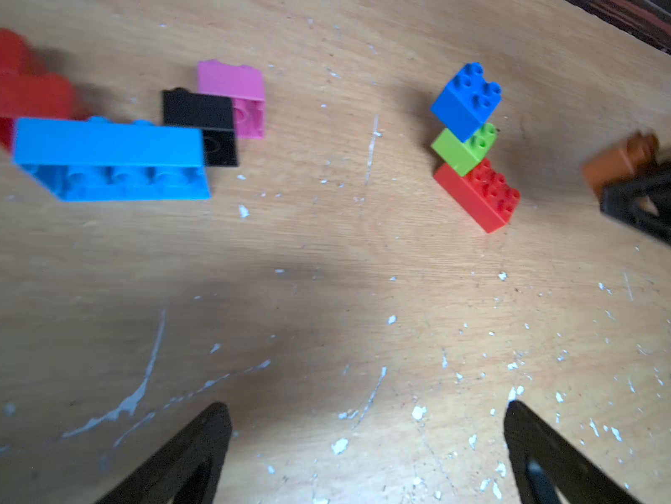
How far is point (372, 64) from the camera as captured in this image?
23.2cm

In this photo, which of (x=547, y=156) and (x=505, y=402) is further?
(x=547, y=156)

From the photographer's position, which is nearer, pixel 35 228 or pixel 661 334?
pixel 35 228

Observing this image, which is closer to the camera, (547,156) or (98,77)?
(98,77)

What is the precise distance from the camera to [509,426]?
85 millimetres

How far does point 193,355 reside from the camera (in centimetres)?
14.4

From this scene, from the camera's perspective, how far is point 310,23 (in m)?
0.224

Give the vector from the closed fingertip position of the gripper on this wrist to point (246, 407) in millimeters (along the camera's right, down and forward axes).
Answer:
(-52, 21, 49)

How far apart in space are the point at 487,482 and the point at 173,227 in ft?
0.751

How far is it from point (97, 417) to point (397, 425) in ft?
0.469

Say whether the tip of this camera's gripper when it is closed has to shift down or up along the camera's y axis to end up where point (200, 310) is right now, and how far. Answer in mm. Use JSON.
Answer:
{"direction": "up", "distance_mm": 23}

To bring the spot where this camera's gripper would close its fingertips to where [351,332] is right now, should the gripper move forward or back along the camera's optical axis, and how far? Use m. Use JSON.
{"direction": "forward", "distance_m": 0.073}

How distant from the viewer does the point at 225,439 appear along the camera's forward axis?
0.316ft

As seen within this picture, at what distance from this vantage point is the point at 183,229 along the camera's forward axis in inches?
6.23

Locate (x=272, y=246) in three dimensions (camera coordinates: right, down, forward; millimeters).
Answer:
(-35, -3, 169)

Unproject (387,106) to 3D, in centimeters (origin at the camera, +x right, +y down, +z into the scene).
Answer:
(4.3, -10.8, 22.3)

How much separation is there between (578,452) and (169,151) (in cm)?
17.7

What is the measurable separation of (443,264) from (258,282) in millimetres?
127

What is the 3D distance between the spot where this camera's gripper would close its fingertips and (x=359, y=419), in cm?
7.1

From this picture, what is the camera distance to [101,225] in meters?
0.149

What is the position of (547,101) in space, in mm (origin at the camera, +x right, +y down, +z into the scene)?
(237, -157, 295)

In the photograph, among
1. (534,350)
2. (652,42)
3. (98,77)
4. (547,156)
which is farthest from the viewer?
(652,42)

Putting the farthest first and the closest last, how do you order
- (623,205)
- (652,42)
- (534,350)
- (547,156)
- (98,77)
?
(652,42) > (547,156) > (534,350) > (98,77) > (623,205)

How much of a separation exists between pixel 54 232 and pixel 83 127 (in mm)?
50

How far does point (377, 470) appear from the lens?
5.92 inches

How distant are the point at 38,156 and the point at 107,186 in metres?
0.027

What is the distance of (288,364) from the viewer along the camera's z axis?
6.05 inches
